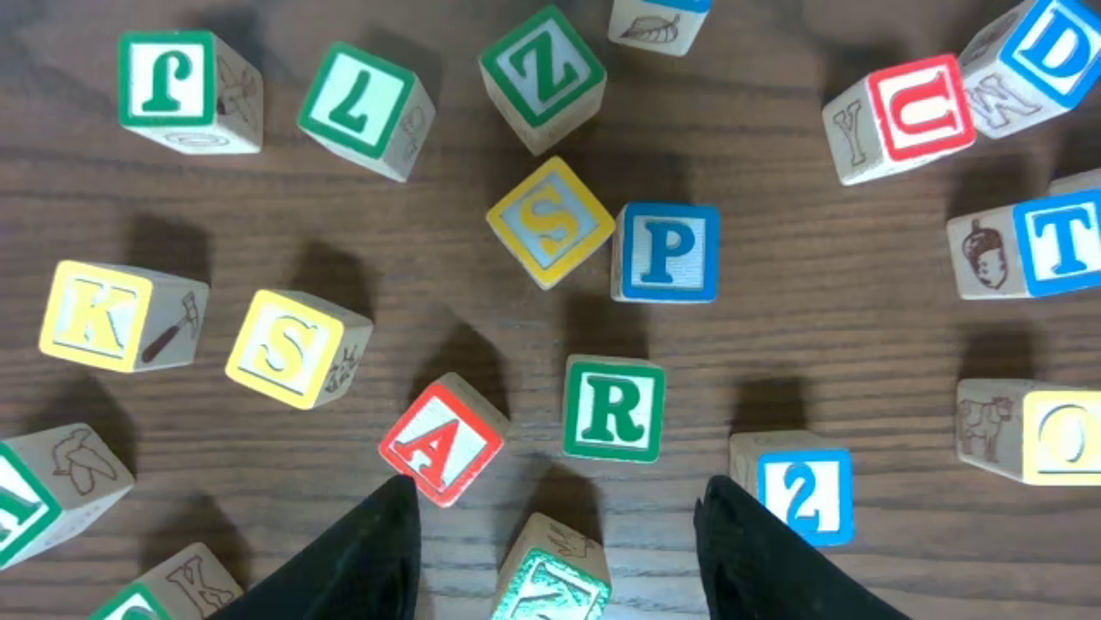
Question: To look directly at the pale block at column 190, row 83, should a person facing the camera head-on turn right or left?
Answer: Right.

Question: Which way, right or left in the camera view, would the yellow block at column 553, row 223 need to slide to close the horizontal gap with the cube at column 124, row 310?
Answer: Left.

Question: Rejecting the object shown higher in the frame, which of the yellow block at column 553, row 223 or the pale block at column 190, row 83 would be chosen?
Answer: The yellow block.

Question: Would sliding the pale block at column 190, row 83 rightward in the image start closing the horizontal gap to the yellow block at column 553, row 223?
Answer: Yes.

